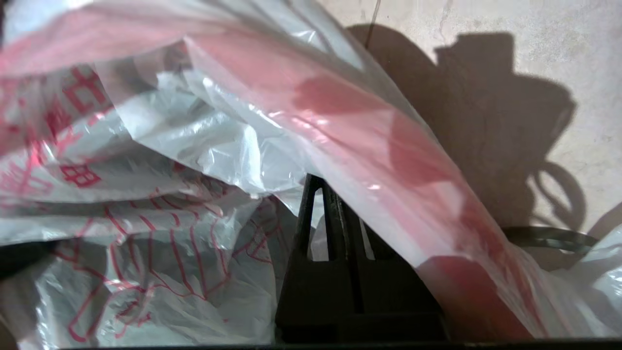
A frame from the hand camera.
Operator: Calculate the distance from the surface at (380,41) to the surface at (591,130). [centimeters]
Robot: About 20.7 cm
Operator: Find the distance between the surface at (485,142) and the camera. [centimeters]
Robot: About 30.9 cm
Operator: Does the surface at (366,26) lie beyond 20 cm of the camera?
Robot: Yes
Operator: I want to know how far the surface at (485,142) is from the surface at (366,26). [centimeters]
Robot: About 16.7 cm
